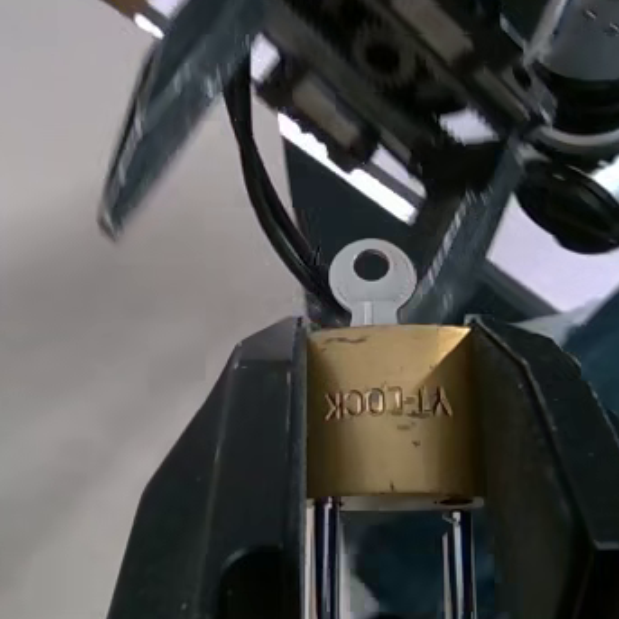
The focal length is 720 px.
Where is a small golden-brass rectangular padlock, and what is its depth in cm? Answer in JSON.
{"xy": [390, 439], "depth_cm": 9.3}
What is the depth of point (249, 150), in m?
0.198
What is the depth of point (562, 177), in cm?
32.8
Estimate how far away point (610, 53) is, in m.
0.254
